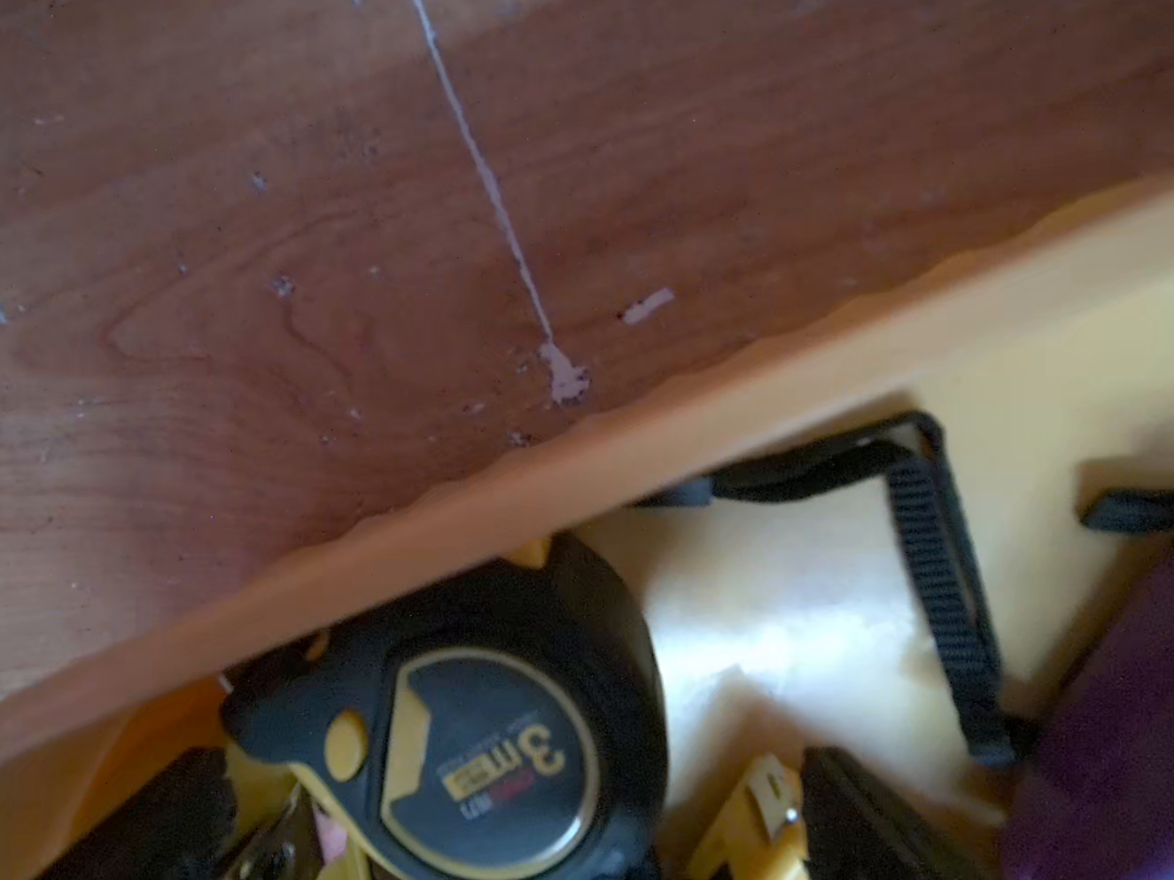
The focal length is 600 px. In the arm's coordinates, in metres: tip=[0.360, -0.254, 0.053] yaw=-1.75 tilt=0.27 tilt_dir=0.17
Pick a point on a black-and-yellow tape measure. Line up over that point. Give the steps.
Black-and-yellow tape measure: pixel (498, 750)
Spot straight below the gripper: (499, 778)
Error right in the picture ≈ 0.001 m
Error up in the picture ≈ 0.008 m
Picture right, in the arm's axes = (cos(yaw), sin(yaw)) = (cos(-1.75), sin(-1.75)) = (-0.178, -0.984)
Picture up, in the arm's axes = (-sin(yaw), cos(yaw)) = (0.984, -0.178)
Move = error right · picture right + error up · picture up = 0.001 · (-0.178, -0.984) + 0.008 · (0.984, -0.178) = (0.008, -0.002) m
Goal = tip + move = (0.360, -0.254) + (0.008, -0.002) = (0.368, -0.256) m
Length of the move = √(0.008² + (-0.002)²) = 0.008 m
Lined up already (within 0.02 m)? 0.008 < 0.02, so yes
